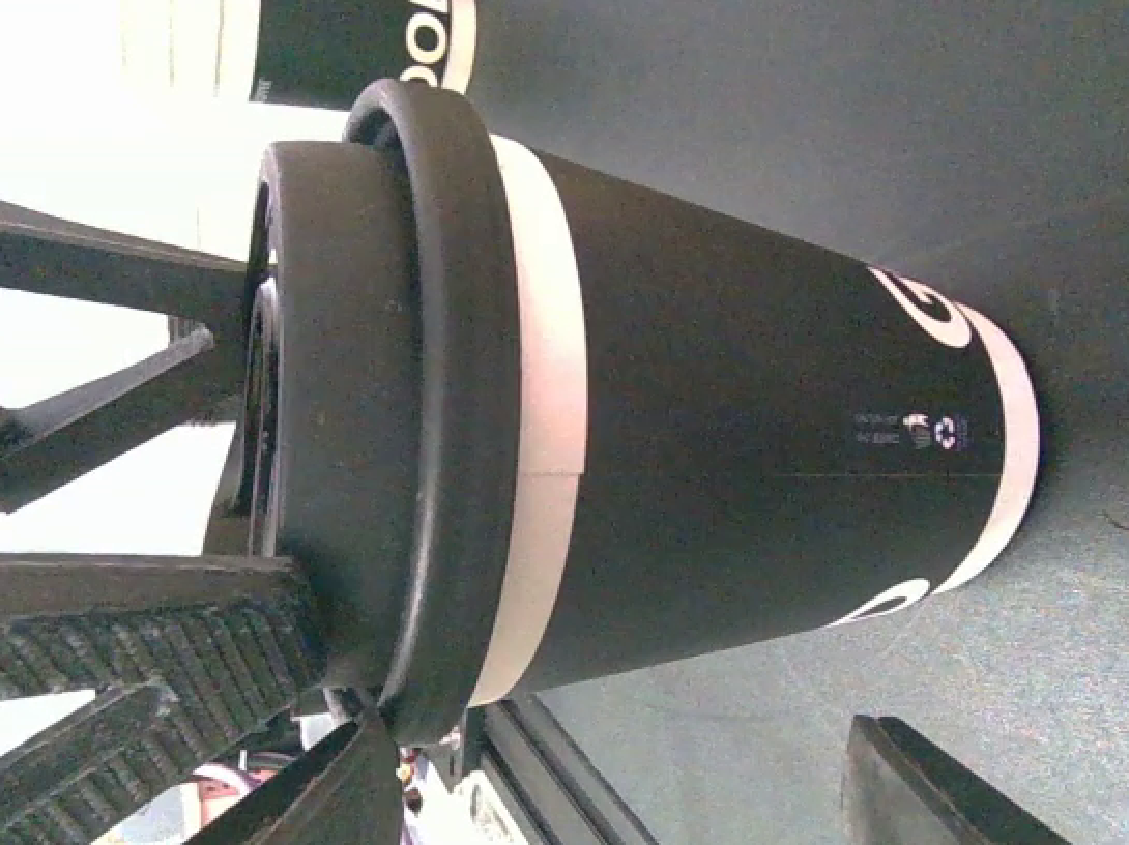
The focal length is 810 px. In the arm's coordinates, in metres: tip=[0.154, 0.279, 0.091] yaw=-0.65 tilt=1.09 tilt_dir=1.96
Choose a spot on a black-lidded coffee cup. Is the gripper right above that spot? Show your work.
Black-lidded coffee cup: at (695, 433)
Where the gripper would land: (1053, 671)
Error right in the picture ~ 0.007 m (as if seen from straight overhead; perspective puts the point's pixel left of the landing spot)
Error up in the picture ~ 0.039 m
Picture right, in the arm's axes = (cos(yaw), sin(yaw)) = (cos(-0.65), sin(-0.65)) = (0.796, -0.605)
Picture up, in the arm's axes = (-sin(yaw), cos(yaw)) = (0.605, 0.796)
Move = error right * picture right + error up * picture up = 0.007 * (0.796, -0.605) + 0.039 * (0.605, 0.796) = (0.029, 0.027) m
Goal = tip + move = (0.154, 0.279) + (0.029, 0.027) = (0.183, 0.306) m
Distance to move = sqrt(0.029**2 + 0.027**2) = 0.040 m
Lined up (within 0.02 m)? 0.040 >= 0.02, so no
